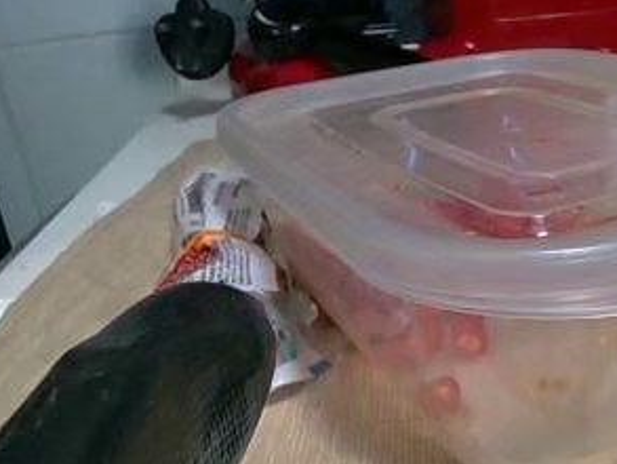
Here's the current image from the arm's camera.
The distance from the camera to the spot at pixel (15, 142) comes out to 0.695 m.
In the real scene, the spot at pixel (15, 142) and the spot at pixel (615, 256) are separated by 0.631 m, point to point.
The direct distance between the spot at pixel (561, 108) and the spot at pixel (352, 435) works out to 0.118 m.
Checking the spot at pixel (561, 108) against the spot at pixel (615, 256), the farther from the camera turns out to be the spot at pixel (561, 108).
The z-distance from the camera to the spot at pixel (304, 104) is 0.274 m.
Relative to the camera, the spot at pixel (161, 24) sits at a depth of 0.544 m.
